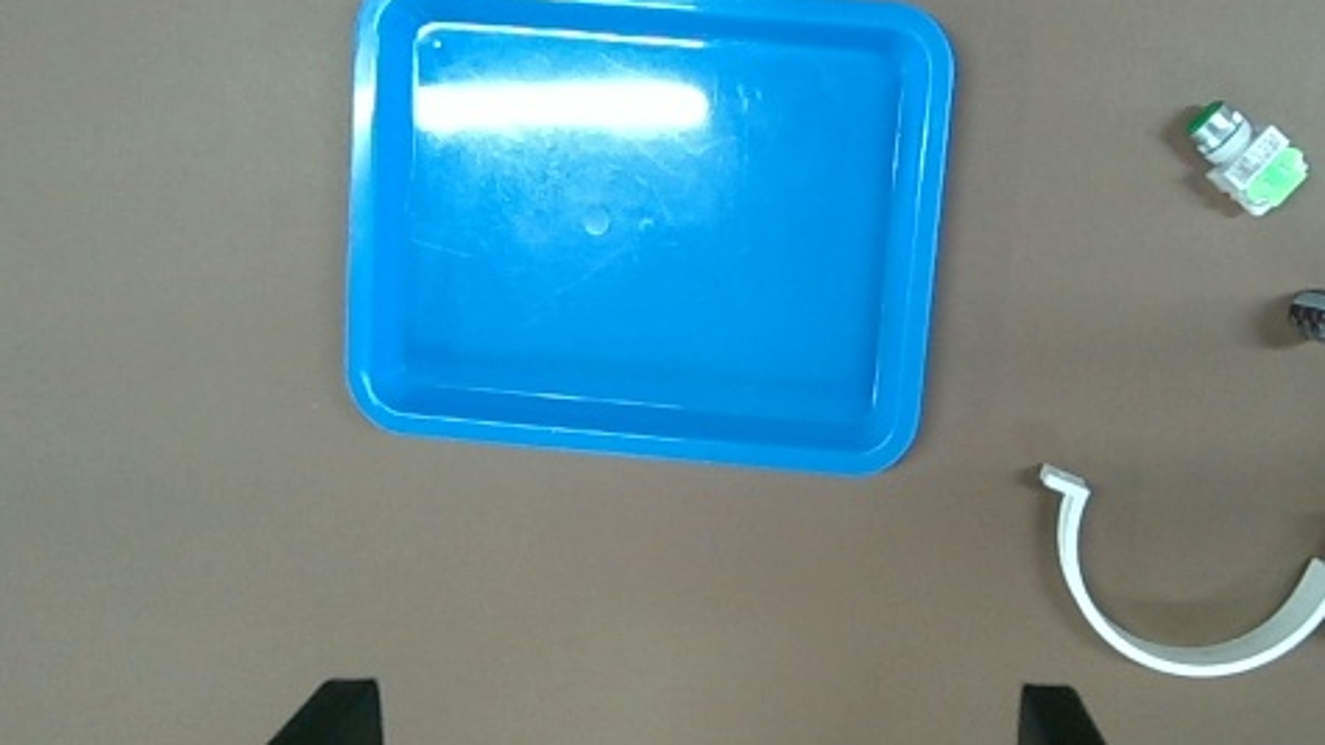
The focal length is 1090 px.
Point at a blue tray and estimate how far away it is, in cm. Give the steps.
Pixel: (642, 207)
Endpoints: (352, 193), (935, 244)
Apparent size = sqrt((935 - 352)^2 + (244 - 193)^2) = 585 px
Actual size ≈ 33.3 cm
Depth = focal length * actual size / apparent size = 1090 * 33.3 / 585 = 62.0 cm
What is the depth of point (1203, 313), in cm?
62.6
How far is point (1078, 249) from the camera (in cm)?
62.4
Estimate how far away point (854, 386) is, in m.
0.640
